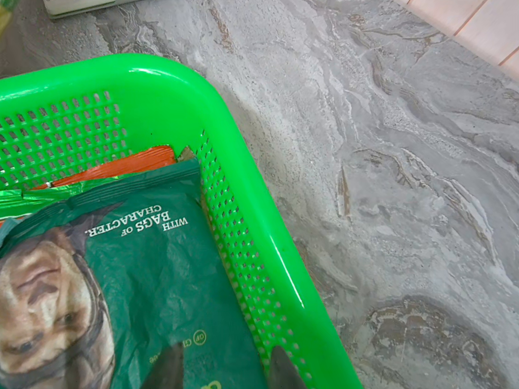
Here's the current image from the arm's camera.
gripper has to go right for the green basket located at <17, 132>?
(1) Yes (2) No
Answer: (2) No
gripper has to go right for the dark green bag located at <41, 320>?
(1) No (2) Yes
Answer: (1) No
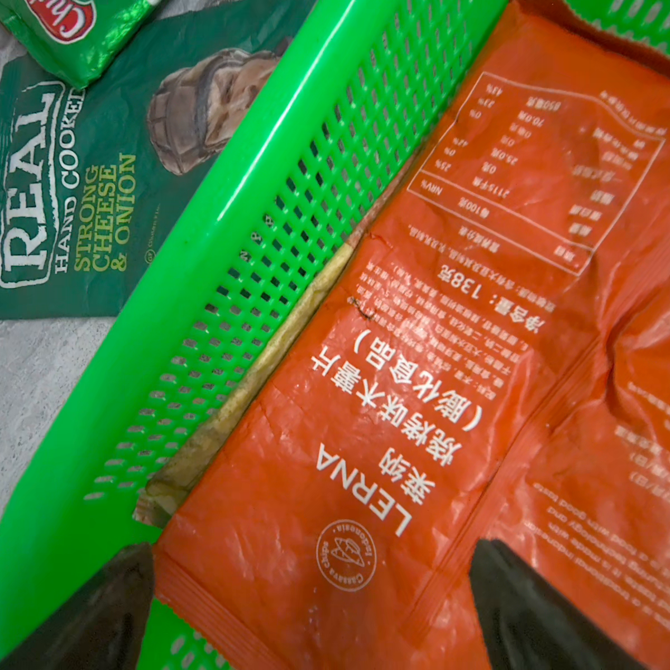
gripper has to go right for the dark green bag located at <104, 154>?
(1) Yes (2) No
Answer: (2) No
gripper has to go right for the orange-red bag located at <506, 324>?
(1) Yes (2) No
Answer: (1) Yes
